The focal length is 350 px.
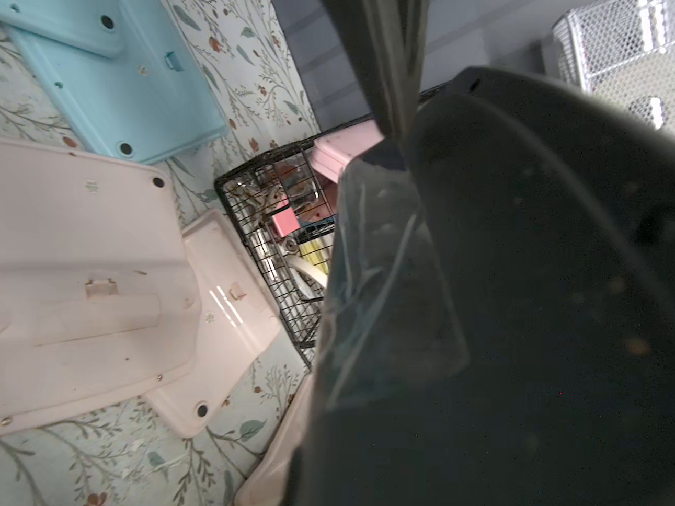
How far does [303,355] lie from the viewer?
0.399m

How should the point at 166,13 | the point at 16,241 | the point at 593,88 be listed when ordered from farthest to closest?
1. the point at 593,88
2. the point at 166,13
3. the point at 16,241

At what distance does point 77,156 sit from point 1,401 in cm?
13.4

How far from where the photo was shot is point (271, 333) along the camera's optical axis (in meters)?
0.320

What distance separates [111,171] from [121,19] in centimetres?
11.0

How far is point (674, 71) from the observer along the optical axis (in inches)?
12.75

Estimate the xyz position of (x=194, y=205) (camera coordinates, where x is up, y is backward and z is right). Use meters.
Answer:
(0.039, -0.328, -0.124)

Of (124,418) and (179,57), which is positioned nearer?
(124,418)

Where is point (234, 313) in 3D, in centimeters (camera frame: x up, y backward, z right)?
(-4.6, -29.3, -8.1)

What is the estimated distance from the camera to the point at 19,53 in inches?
9.35

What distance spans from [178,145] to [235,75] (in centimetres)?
17.1

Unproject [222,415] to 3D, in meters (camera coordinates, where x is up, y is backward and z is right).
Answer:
(-0.123, -0.298, -0.091)

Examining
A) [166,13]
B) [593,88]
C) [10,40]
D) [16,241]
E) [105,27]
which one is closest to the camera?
[16,241]

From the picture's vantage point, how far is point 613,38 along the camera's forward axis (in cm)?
33.7

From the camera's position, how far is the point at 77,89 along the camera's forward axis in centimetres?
25.0

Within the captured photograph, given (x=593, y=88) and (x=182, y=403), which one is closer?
(x=182, y=403)

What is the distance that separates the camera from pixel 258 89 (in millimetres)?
460

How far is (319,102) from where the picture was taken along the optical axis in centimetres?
58.3

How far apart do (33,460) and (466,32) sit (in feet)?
1.962

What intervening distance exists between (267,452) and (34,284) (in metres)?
0.221

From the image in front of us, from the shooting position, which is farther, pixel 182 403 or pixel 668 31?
pixel 668 31

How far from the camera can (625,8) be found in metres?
0.326

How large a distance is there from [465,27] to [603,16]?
0.192 meters
